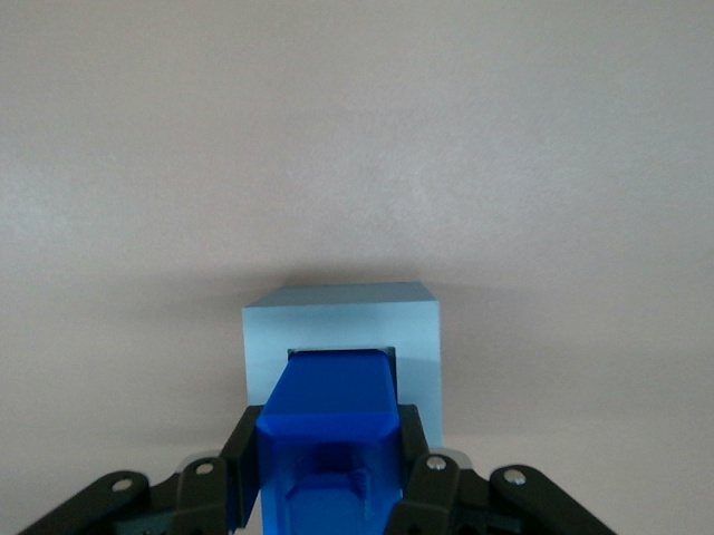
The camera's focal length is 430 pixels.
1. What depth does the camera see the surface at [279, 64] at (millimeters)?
Depth: 261 mm.
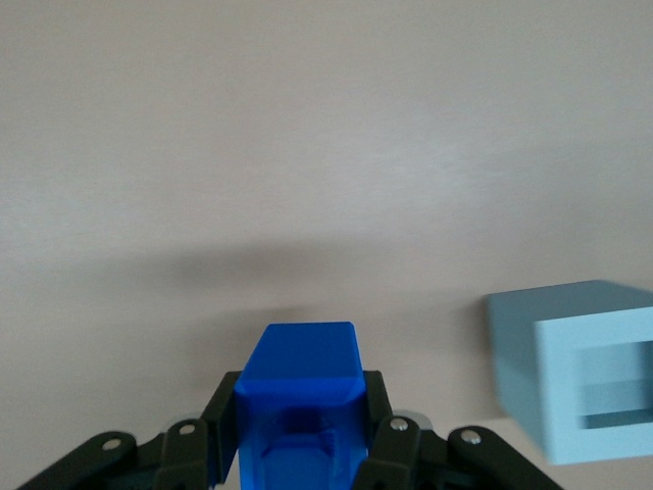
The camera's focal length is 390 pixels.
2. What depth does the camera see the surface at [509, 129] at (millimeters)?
Depth: 295 mm.
